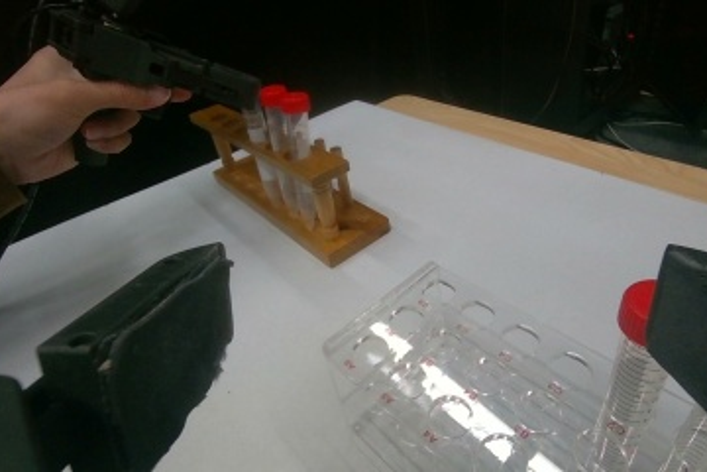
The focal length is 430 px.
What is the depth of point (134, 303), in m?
0.064
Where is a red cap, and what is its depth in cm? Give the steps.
Location: (635, 303)
Opposite edges: (630, 339), (640, 283)
Apparent size = √((640 - 630)² + (339 - 283)²) = 57 px
Actual size ≈ 1.8 cm
Depth = focal length × actual size / apparent size = 430 × 1.8 / 57 = 13.6 cm
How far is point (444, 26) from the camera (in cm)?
160.4
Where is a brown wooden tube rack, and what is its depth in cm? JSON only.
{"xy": [350, 227], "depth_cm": 37.4}
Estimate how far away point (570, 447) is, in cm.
15.2
